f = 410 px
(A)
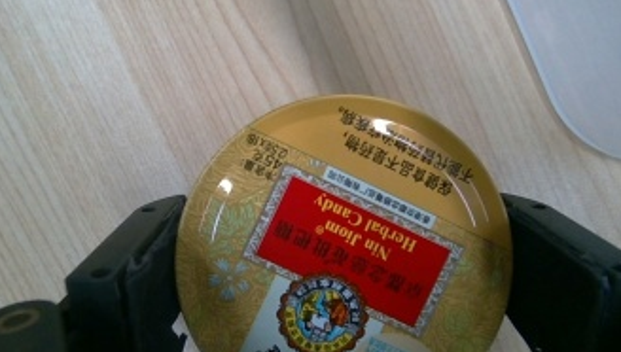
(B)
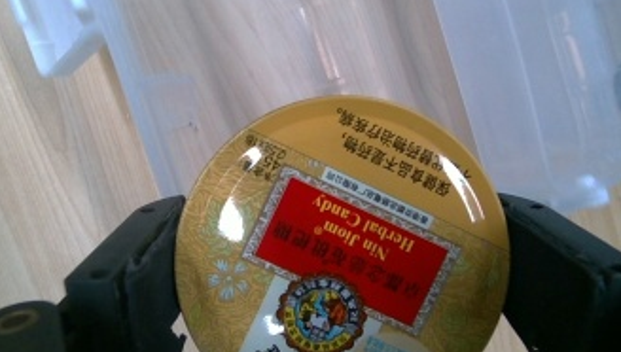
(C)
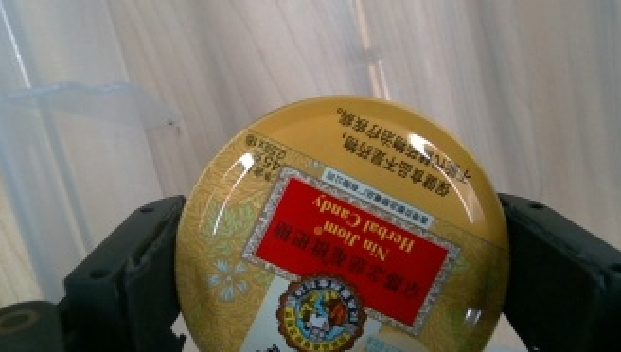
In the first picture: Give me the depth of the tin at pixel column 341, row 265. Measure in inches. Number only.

3.1

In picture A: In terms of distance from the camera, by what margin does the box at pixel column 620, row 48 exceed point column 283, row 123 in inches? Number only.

1.2

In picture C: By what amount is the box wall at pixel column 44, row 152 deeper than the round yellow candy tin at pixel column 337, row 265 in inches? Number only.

3.1

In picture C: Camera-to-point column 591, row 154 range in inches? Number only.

8.2

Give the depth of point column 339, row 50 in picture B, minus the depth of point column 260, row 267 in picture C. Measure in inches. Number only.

7.1

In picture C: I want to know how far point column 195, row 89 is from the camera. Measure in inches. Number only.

6.6

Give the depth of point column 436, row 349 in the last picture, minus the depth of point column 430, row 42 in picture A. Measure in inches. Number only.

-1.0

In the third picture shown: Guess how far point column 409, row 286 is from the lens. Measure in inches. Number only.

3.2

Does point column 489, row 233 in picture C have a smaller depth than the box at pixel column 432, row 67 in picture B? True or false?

true

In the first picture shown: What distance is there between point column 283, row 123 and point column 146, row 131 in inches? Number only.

1.8

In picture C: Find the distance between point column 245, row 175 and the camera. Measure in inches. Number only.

3.1

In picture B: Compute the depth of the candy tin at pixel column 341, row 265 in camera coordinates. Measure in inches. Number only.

3.2

